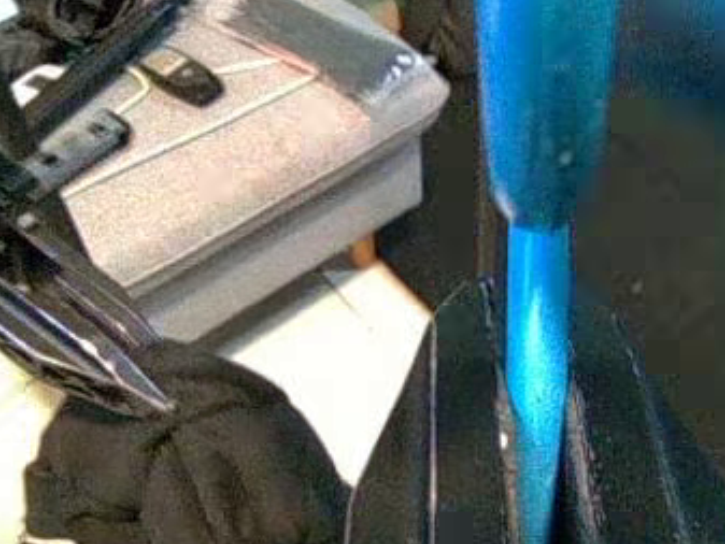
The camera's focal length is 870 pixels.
Query: What's the distance to the point at [601, 1] from the camera position?
[A] 58 mm [B] 15 mm [C] 29 mm
Result: A
Query: What's the distance to the point at [356, 26] from the camera position?
[A] 671 mm [B] 1633 mm [C] 1047 mm
Result: C
Query: What's the distance to the point at [553, 418] from the camera position?
[A] 164 mm [B] 76 mm
Result: B
